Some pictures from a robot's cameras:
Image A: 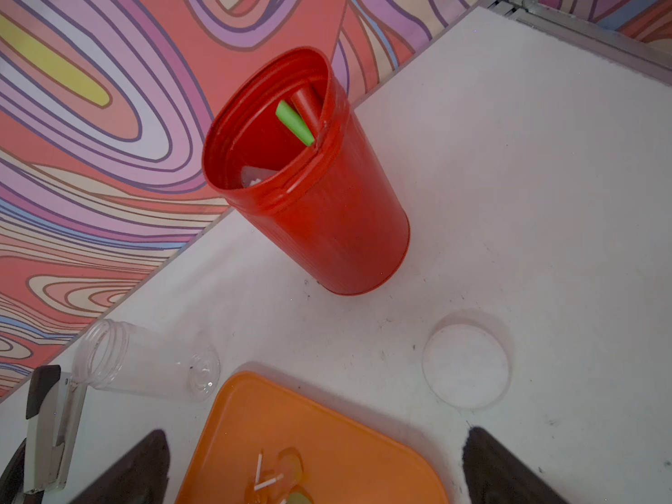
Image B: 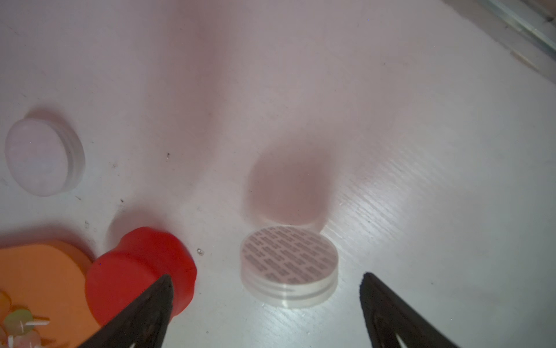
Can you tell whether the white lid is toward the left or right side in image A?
right
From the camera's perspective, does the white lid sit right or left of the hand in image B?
left
